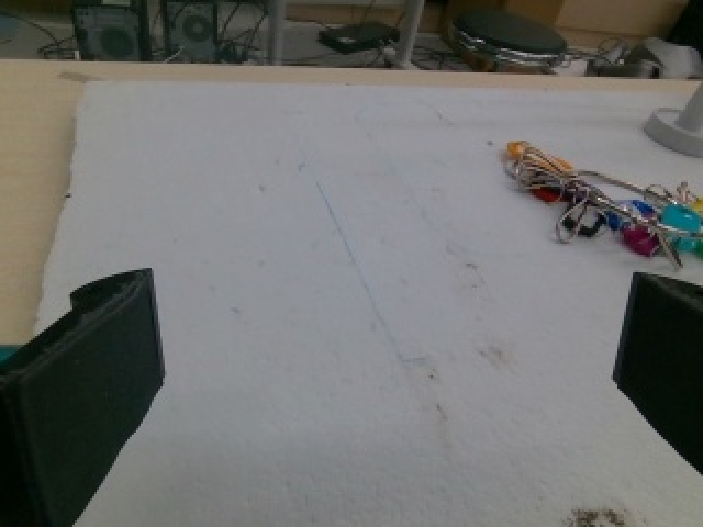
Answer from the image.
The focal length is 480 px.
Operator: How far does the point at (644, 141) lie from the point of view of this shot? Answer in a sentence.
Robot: The z-distance from the camera to the point at (644, 141) is 40.6 centimetres.
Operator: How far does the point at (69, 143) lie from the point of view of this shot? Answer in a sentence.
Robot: The z-distance from the camera to the point at (69, 143) is 30.1 centimetres.
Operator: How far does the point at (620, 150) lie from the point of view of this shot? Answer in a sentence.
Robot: The z-distance from the camera to the point at (620, 150) is 38.6 centimetres.
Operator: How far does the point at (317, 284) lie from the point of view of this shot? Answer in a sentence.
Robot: The z-distance from the camera to the point at (317, 284) is 22.2 centimetres.
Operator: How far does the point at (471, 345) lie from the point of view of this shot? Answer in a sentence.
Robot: The z-distance from the camera to the point at (471, 345) is 21.1 centimetres.
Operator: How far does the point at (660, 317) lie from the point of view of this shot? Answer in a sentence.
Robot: The z-distance from the camera to the point at (660, 317) is 8.4 centimetres.
